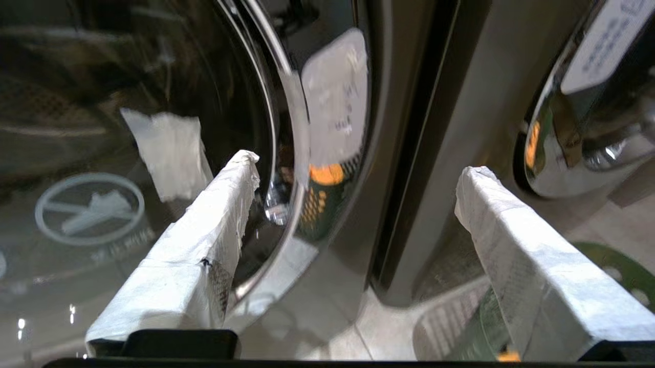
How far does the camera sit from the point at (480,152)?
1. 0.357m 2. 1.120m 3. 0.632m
1.
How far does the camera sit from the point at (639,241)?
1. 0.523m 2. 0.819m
2.
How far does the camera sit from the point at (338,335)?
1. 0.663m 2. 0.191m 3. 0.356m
1.
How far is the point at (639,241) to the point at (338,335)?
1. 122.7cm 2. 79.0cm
2.
